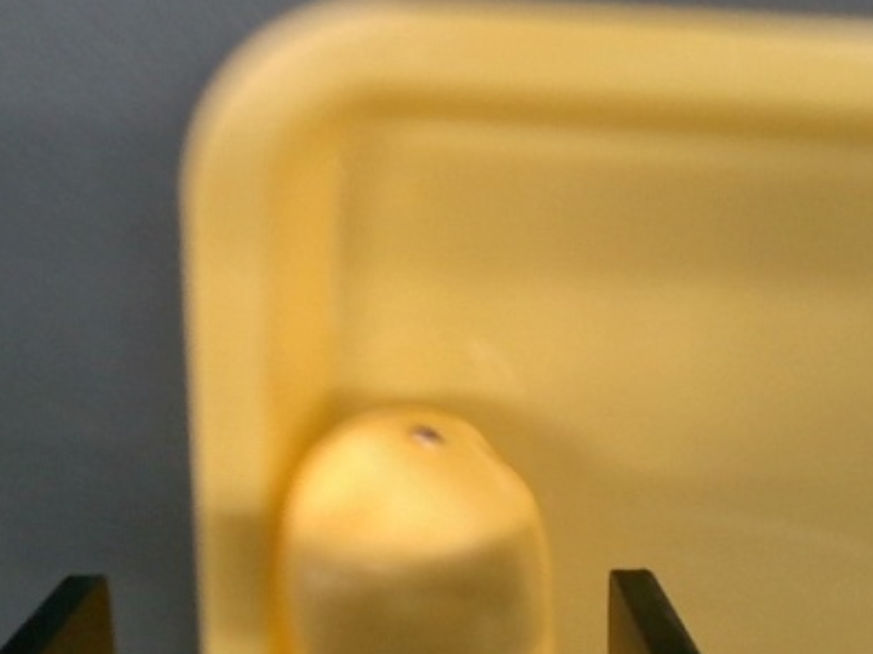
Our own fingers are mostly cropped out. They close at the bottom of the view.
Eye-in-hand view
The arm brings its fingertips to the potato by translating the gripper 10 mm right, 7 mm up and 3 mm back.
